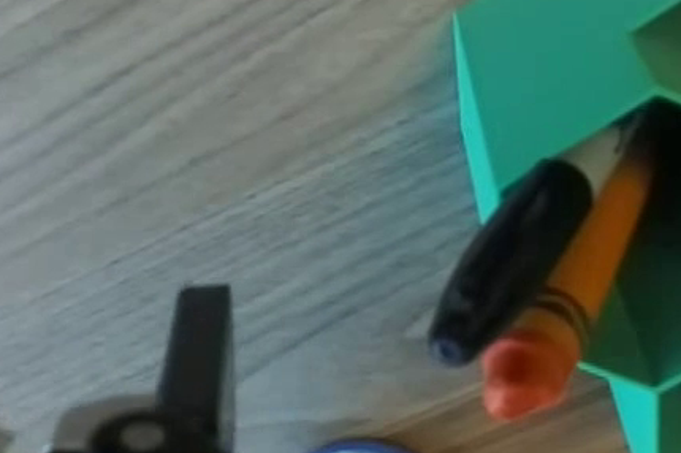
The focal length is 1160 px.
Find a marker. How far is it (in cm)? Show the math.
Location: (515, 251)
Edge pixels: (493, 215), (558, 260)
Apparent size = sqrt((558 - 493)**2 + (260 - 215)**2) = 79 px
True size ~ 1.2 cm
Distance = focal length * true size / apparent size = 1160 * 1.2 / 79 = 17.6 cm
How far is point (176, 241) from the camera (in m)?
0.298
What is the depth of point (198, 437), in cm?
11.9
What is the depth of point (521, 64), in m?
0.223
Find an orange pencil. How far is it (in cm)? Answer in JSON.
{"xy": [536, 354], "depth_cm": 18.5}
